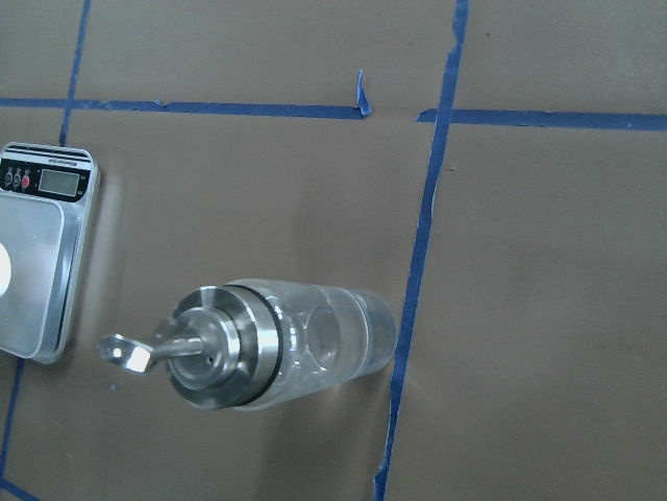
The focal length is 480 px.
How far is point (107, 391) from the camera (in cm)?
44.2
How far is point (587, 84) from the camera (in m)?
0.304
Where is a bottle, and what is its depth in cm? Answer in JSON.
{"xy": [251, 344], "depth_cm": 19.4}
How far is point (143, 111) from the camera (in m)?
0.457
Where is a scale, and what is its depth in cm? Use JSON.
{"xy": [49, 183], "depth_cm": 47.1}
